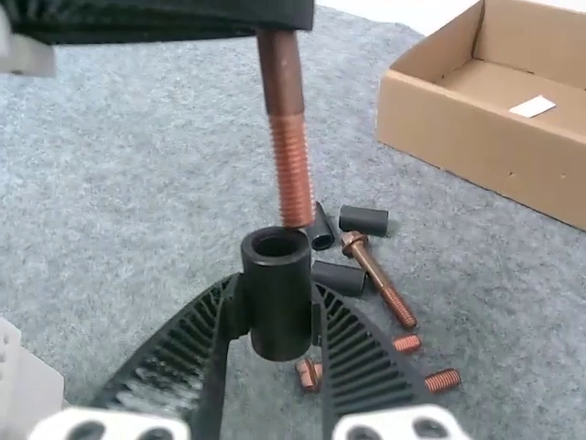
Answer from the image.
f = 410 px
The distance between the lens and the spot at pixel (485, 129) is 11.5 in.
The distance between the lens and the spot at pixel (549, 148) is 10.6 in.
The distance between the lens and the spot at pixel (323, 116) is 15.7 in.
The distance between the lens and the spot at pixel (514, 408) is 8.7 in.
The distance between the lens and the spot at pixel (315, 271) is 10.5 in.
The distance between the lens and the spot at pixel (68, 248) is 12.3 in.
